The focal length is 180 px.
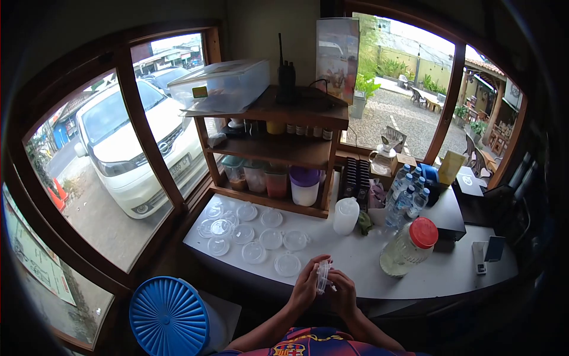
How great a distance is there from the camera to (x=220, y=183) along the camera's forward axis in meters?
0.915

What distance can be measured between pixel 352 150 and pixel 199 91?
31.16 inches

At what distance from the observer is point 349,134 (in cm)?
361.6

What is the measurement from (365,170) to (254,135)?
22.26 inches

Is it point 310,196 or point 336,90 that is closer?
point 336,90

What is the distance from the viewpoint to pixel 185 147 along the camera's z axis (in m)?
2.170

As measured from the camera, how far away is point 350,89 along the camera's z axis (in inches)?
20.77

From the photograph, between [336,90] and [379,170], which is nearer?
[336,90]

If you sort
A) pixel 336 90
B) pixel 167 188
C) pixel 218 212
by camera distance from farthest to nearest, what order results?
pixel 218 212 > pixel 167 188 > pixel 336 90

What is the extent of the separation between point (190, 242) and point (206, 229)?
0.312 ft

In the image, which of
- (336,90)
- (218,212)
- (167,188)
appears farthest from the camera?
(218,212)

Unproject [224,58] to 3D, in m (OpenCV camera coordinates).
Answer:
(-0.299, -0.588, 0.771)

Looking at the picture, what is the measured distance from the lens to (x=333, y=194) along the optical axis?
2.880ft

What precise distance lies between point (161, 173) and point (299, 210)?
0.604 m

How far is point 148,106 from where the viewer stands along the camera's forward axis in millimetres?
2037

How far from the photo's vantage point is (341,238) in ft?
2.286

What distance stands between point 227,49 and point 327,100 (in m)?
0.655

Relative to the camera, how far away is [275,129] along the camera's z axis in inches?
30.76

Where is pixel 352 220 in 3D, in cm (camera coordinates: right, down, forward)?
(26.7, 18.0, 64.4)

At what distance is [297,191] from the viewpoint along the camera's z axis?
772mm

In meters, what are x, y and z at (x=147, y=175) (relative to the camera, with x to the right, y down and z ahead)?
(-1.567, 0.027, 1.684)

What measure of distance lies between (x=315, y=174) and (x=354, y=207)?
0.196m

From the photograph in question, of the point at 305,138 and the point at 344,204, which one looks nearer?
the point at 344,204
